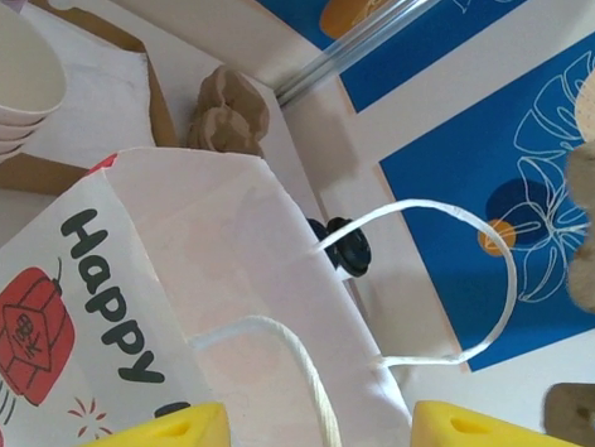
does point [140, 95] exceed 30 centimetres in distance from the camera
yes

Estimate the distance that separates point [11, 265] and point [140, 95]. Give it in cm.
43.9 centimetres

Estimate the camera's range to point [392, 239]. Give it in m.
0.919 metres

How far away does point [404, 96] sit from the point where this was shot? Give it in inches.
36.9 inches

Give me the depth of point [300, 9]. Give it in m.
0.876 metres

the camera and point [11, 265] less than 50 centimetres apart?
yes

